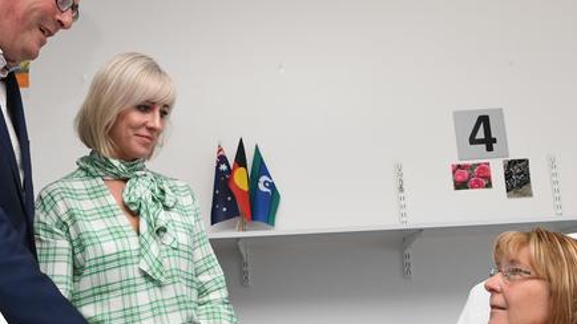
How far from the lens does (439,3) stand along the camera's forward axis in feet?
10.2

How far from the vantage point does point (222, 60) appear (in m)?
3.05

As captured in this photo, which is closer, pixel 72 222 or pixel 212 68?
pixel 72 222

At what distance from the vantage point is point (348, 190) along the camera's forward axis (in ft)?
9.65

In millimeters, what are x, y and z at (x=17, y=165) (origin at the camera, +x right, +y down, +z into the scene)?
(-469, 6, 1183)

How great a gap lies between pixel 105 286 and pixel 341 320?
5.13ft

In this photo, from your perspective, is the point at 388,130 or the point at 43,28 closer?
the point at 43,28

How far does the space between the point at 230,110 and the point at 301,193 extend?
0.47 m

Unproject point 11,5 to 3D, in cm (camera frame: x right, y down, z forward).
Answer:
(-50, -28, 122)

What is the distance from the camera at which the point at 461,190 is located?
294cm

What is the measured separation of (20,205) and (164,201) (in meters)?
0.51

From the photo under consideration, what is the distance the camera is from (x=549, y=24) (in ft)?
10.2

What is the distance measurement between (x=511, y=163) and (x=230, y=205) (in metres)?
1.20

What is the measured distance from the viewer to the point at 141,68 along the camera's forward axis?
5.43ft

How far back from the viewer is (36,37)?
50.5 inches

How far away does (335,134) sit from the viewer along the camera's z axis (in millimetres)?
2986

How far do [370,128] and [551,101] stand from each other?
0.79 meters

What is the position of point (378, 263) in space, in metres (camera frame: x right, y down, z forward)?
(0.37, 0.42, 2.91)

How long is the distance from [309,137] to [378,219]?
1.49 ft

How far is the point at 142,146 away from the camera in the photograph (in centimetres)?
167

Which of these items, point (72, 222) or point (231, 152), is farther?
point (231, 152)
